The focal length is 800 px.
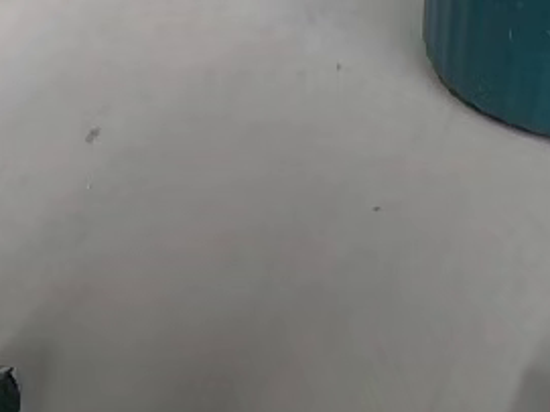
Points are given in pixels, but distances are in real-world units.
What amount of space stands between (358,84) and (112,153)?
2.05 inches

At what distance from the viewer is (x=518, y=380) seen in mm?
114

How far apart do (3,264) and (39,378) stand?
0.087 ft

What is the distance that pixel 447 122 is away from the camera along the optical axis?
0.159 metres

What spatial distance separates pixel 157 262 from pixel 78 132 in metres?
0.042

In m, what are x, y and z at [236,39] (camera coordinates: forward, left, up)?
(0.184, 0.009, 0.037)

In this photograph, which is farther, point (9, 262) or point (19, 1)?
point (19, 1)

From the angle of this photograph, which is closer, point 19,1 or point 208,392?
point 208,392

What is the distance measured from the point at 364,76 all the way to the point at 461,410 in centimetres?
8.2

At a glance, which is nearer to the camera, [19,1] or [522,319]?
[522,319]

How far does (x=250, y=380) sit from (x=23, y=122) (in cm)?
8.2

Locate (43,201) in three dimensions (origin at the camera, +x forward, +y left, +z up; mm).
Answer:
(147, 43, 1)

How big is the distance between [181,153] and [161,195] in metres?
0.012

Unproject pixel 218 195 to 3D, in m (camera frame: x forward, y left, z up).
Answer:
(0.147, 0.010, 0.002)

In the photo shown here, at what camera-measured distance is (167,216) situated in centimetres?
14.3

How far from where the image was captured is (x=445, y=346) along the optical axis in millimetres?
119

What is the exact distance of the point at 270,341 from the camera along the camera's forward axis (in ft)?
0.397

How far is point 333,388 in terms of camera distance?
11.4 cm

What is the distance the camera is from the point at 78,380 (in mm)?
116

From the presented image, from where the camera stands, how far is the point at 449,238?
0.136 m

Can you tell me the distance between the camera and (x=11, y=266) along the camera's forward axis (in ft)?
0.444
